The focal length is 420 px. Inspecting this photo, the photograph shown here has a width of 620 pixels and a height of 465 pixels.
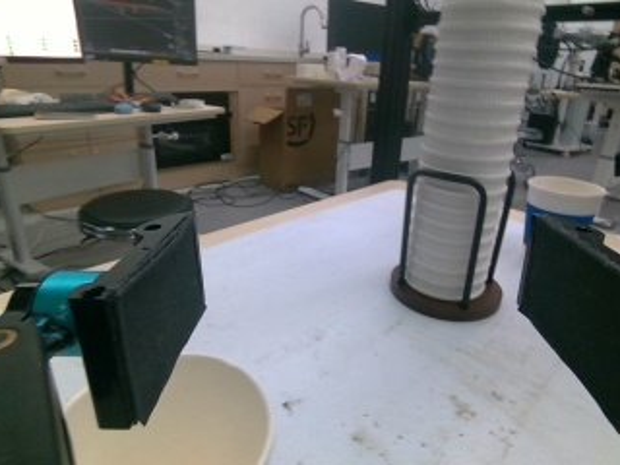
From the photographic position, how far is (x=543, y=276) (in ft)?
0.306

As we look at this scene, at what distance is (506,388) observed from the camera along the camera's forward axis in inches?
11.56

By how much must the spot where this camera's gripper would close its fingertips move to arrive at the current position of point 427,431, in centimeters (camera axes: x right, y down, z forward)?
(5.9, 11.7, 14.5)

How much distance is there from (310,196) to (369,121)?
63.3cm

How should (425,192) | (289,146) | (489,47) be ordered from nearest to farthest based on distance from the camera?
1. (489,47)
2. (425,192)
3. (289,146)

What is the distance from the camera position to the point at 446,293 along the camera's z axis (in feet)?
1.234

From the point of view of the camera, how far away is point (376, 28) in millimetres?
2675

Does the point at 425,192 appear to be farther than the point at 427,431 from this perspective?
Yes

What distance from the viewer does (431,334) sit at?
1.152ft

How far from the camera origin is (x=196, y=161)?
8.890 feet

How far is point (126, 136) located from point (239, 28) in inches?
53.63

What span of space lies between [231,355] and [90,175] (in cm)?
172.5

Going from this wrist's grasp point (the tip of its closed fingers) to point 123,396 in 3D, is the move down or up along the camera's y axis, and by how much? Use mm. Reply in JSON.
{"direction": "down", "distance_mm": 21}

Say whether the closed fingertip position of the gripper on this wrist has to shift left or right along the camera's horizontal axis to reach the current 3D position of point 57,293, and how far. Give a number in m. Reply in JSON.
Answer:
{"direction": "left", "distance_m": 0.059}

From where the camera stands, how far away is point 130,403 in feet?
0.229

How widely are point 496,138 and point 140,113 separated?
1371mm

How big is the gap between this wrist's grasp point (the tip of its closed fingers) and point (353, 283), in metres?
0.320

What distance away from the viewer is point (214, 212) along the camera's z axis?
7.678ft

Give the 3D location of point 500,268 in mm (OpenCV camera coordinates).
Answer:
(219, 41, 474)

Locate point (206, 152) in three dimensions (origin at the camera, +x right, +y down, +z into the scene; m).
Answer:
(-0.668, -0.520, 2.731)

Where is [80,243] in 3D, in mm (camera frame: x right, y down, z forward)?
(-1017, 47, 1884)

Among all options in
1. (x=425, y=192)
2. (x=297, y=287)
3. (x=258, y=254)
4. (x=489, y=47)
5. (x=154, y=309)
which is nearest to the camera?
(x=154, y=309)

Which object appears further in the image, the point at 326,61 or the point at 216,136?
the point at 216,136

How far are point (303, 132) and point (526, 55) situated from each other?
237.8cm

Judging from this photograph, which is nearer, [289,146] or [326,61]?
[326,61]

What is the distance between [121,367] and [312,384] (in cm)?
24.2

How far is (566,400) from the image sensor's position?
285 mm
